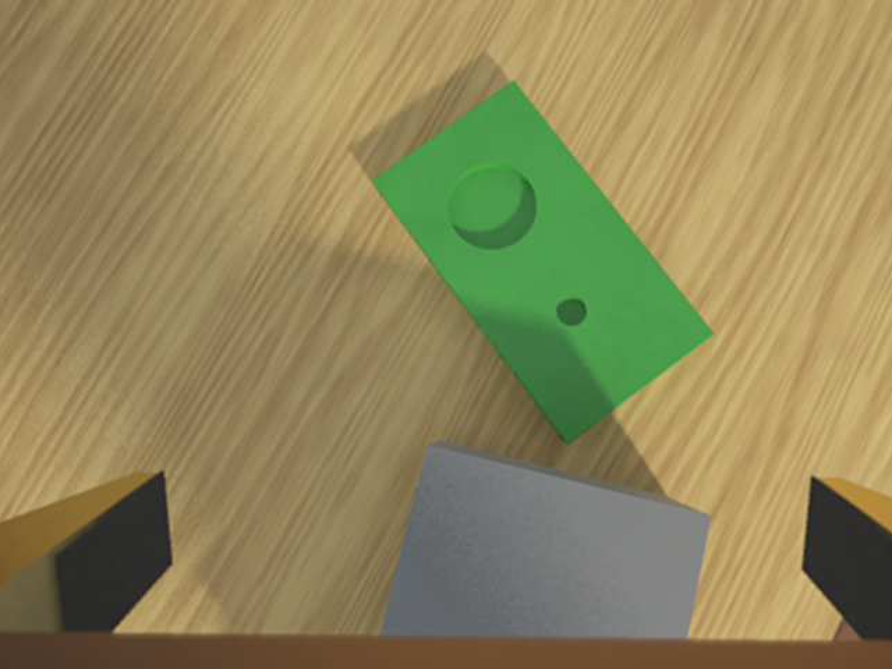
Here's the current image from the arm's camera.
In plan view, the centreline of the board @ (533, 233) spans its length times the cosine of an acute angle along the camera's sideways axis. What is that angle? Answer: 54 deg
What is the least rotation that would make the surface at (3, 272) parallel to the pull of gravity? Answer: 90 deg
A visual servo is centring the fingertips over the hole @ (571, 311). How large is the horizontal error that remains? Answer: 6 centimeters
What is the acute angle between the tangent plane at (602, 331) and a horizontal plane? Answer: 0 deg
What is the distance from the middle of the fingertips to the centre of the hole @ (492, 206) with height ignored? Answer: 9 centimeters
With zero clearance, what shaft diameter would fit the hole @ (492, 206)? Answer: 3 centimeters
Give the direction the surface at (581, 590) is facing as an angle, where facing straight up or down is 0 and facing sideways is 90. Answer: 0 deg
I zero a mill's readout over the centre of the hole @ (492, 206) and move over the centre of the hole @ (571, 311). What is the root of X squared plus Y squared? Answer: 4 centimeters
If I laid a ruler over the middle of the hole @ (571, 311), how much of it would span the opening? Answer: 1 centimeter
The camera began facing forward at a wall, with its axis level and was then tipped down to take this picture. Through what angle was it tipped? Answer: 82 deg
